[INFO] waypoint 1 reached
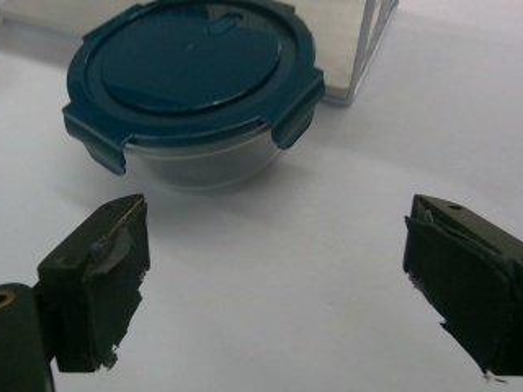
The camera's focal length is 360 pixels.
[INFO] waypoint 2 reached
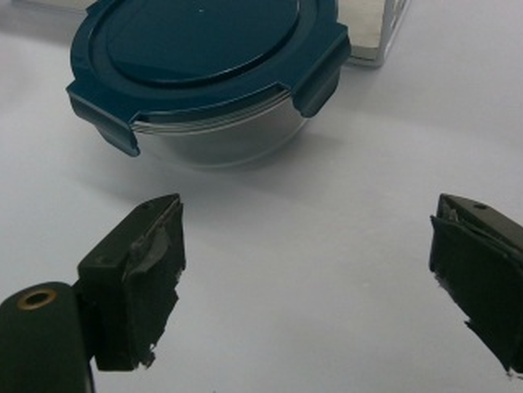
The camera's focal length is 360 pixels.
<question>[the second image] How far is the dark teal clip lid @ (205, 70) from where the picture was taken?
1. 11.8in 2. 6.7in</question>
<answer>2</answer>
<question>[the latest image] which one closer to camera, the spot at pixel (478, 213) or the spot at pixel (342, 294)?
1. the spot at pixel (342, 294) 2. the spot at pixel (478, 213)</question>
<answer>2</answer>
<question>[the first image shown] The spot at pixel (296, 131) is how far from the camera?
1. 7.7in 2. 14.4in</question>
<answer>1</answer>
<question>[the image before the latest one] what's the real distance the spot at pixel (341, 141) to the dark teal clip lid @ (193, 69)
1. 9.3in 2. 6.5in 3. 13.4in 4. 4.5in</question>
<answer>4</answer>
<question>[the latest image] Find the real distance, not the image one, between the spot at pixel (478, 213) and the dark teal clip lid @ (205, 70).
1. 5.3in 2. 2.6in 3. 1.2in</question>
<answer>1</answer>
